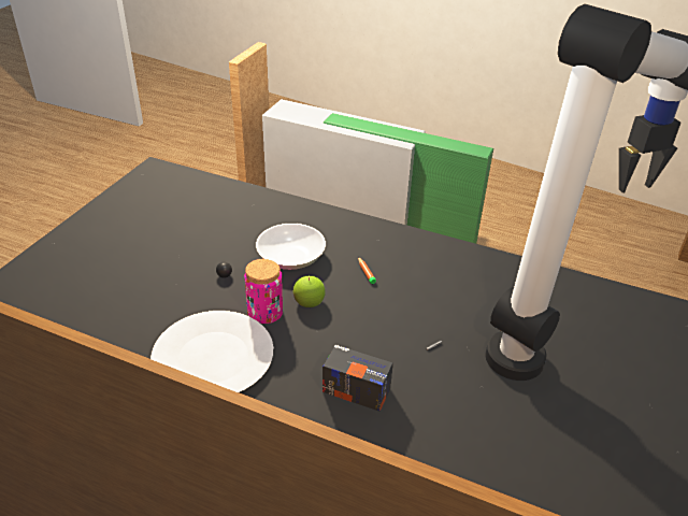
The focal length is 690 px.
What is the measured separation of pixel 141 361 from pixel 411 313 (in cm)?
73.3

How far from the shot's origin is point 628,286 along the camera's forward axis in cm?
170.8

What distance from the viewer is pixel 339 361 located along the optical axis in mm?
1376

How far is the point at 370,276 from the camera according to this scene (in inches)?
66.45

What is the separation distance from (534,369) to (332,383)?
0.42 m

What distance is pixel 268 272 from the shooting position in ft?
4.94

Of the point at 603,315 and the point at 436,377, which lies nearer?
the point at 436,377

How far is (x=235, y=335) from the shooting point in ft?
5.02

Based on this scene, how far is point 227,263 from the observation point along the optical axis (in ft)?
5.50

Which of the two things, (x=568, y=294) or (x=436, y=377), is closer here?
(x=436, y=377)

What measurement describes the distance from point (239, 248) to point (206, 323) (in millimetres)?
295

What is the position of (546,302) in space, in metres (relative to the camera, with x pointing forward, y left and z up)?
(1.363, -0.399, -0.088)

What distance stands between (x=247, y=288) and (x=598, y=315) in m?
0.82

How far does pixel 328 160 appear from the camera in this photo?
2.94 metres

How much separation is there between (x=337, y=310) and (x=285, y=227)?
310 mm

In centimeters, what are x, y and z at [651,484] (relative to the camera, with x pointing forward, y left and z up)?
(126.7, -56.2, -41.3)

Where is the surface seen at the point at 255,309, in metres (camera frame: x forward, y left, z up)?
(1.538, 0.199, -0.115)

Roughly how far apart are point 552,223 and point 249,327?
2.268ft

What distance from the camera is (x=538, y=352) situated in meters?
1.47

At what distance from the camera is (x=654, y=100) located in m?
1.41
